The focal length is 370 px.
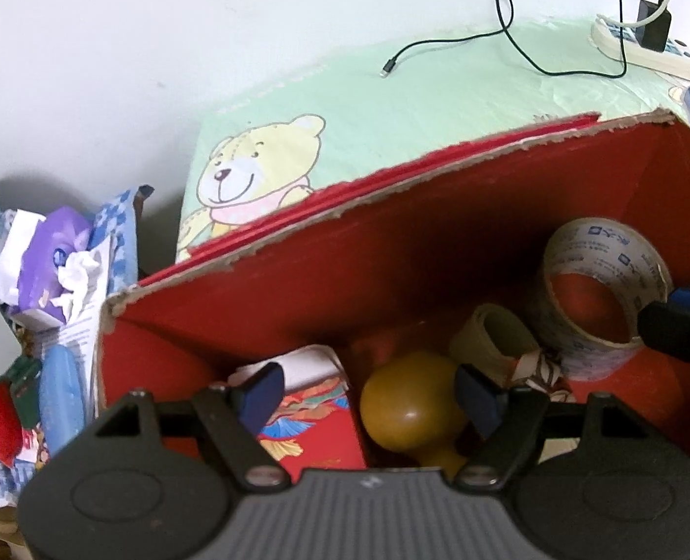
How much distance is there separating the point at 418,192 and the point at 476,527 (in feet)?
0.373

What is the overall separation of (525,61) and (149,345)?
1.591 ft

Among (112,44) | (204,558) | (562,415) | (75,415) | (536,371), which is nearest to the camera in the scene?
(204,558)

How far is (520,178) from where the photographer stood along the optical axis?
0.450ft

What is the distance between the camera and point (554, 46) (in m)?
0.363

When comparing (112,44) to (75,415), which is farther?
(112,44)

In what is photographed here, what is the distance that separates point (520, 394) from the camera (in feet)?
0.309

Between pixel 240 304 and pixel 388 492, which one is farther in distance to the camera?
pixel 240 304

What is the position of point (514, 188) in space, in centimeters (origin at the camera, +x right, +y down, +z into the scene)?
(7.3, -4.0, 14.3)

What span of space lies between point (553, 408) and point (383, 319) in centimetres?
13.7

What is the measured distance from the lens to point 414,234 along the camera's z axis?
0.154 meters

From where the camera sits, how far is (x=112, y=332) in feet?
0.444

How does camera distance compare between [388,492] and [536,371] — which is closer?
[388,492]

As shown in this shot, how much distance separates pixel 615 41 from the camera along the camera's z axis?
0.305 meters

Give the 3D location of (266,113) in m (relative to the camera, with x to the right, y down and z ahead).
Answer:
(-0.101, -0.206, 0.414)

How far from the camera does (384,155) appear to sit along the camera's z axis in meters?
0.323

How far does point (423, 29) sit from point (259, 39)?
8.95 inches

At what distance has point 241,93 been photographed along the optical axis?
1.505ft

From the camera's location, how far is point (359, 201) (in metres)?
0.128

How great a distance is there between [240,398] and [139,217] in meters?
0.426

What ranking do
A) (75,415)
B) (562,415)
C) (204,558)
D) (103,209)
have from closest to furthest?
(204,558) → (562,415) → (75,415) → (103,209)

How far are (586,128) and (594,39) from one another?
0.448 meters

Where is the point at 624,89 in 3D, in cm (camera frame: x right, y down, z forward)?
(33.0, -23.3, 29.6)
